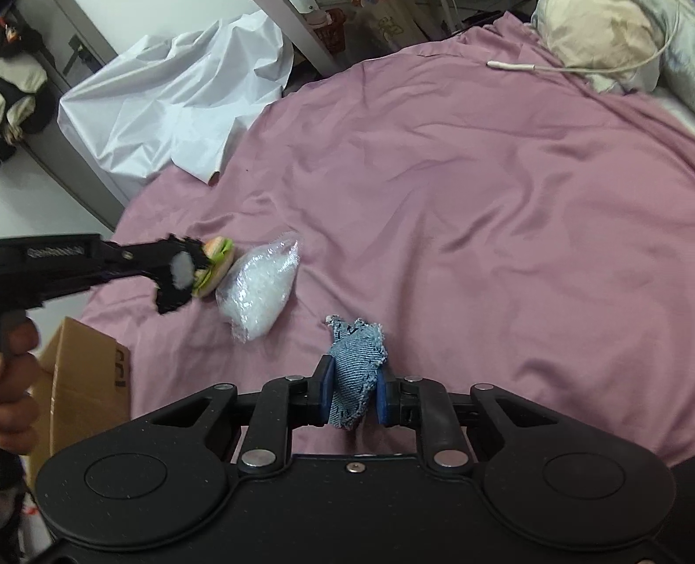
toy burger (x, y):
217,266
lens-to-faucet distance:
Can't see any faucet.
